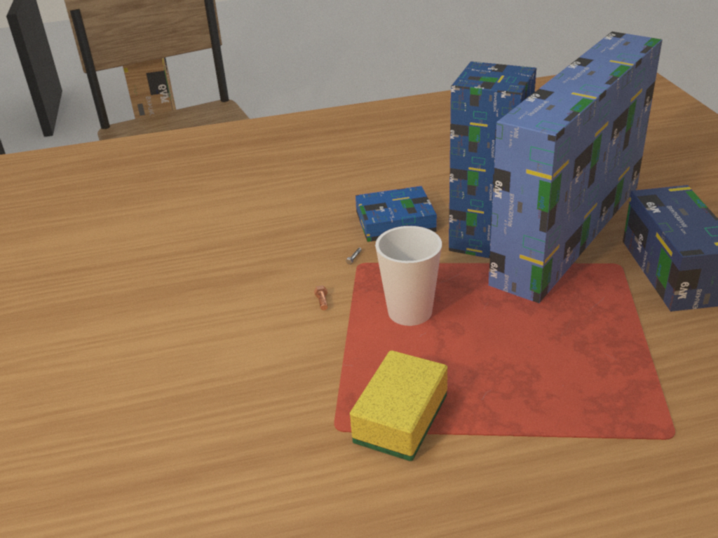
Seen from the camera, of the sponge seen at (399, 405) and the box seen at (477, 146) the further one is the box.
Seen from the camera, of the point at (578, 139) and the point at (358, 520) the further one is the point at (578, 139).
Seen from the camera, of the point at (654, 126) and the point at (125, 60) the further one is the point at (125, 60).
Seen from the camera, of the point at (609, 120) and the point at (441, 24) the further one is the point at (441, 24).
